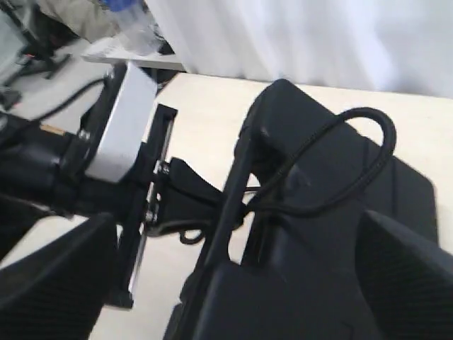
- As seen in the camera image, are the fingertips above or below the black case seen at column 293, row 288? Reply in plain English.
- In the camera image, the fingertips are above the black case seen at column 293, row 288.
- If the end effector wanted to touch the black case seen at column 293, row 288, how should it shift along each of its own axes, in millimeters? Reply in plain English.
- 48 mm right, 103 mm down and 102 mm forward, gripper frame.
